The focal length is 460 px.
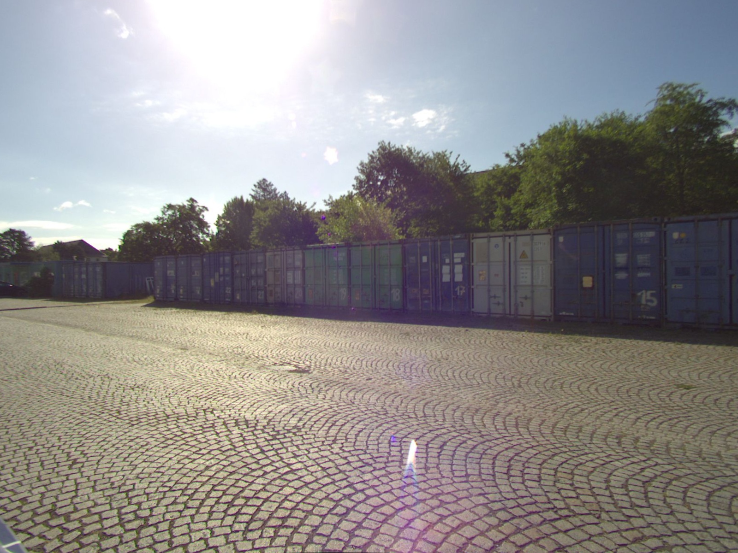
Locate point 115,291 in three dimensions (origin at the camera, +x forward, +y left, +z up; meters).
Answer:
(31.33, 17.90, -1.05)

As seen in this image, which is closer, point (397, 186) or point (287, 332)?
point (287, 332)

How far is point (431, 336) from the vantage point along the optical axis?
1081cm

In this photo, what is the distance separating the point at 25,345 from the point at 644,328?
14.7m

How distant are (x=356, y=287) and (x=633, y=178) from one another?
22.5m

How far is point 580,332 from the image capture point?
11.2 metres

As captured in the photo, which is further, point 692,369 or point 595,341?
point 595,341

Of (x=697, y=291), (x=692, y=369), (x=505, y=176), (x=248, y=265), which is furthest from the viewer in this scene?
(x=505, y=176)

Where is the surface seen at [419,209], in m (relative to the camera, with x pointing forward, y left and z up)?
(37.14, -3.99, 5.19)

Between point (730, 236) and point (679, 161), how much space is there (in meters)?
21.9

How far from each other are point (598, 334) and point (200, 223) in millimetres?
67881

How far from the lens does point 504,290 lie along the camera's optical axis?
13997mm

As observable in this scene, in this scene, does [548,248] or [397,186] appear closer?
[548,248]

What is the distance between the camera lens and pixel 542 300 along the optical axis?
1335 cm

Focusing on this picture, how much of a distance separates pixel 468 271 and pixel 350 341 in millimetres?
5764

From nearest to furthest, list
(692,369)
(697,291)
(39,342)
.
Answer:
1. (692,369)
2. (39,342)
3. (697,291)

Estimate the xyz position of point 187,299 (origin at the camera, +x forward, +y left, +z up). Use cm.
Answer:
(2420, 976, -121)

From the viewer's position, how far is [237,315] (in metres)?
16.8

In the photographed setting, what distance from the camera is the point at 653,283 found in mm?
11770

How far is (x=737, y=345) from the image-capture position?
887 cm

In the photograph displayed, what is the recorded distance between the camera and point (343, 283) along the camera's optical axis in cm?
1770

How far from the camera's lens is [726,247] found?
10.9 metres

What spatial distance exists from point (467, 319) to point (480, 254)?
1972 mm
